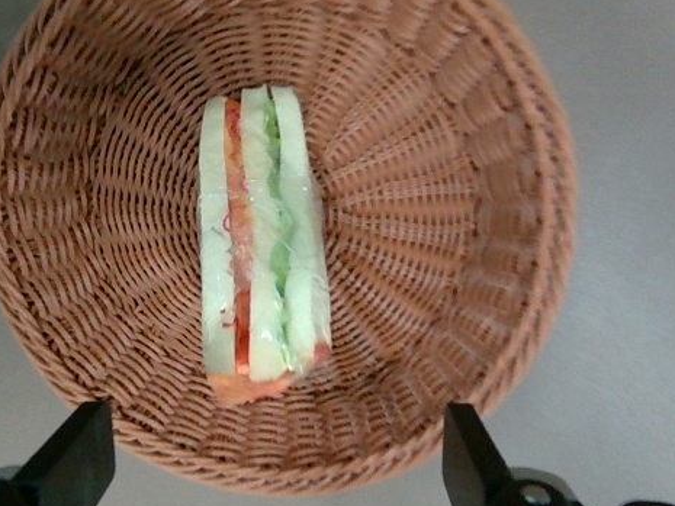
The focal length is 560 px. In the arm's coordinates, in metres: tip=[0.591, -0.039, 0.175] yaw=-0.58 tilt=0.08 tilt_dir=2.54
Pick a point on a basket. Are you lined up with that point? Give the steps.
Basket: pixel (442, 147)
Spot straight below the gripper: (312, 318)
Error right in the picture ≈ 0.065 m
Error up in the picture ≈ 0.072 m
Picture right, in the arm's axes = (cos(yaw), sin(yaw)) = (cos(-0.58), sin(-0.58)) = (0.836, -0.548)
Picture up, in the arm's axes = (-sin(yaw), cos(yaw)) = (0.548, 0.836)
Move = error right · picture right + error up · picture up = 0.065 · (0.836, -0.548) + 0.072 · (0.548, 0.836) = (0.094, 0.025) m
Goal = tip + move = (0.591, -0.039) + (0.094, 0.025) = (0.685, -0.014) m
Length of the move = √(0.094² + 0.025²) = 0.097 m
Lined up (within 0.02 m)? 0.097 ≥ 0.02, so no
